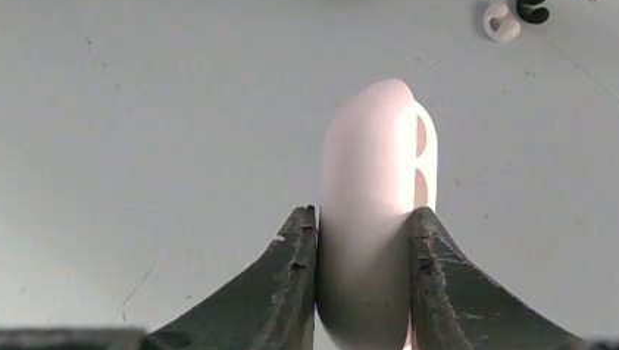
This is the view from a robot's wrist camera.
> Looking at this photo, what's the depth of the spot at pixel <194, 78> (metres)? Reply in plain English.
Measured from the camera, the spot at pixel <194, 78> is 0.386 m away.
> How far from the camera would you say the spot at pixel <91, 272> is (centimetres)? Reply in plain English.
The z-distance from the camera to the spot at pixel <91, 272> is 35.9 cm.
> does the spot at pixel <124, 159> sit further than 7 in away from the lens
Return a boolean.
True
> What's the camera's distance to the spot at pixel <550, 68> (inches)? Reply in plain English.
In camera coordinates, the spot at pixel <550, 68> has a depth of 17.0 in.
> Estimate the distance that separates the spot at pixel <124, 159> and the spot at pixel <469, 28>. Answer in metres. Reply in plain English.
The vector from the spot at pixel <124, 159> to the spot at pixel <469, 28> has a length of 0.240 m.
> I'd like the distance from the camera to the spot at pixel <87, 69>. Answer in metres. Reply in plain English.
Measured from the camera, the spot at pixel <87, 69> is 0.376 m away.
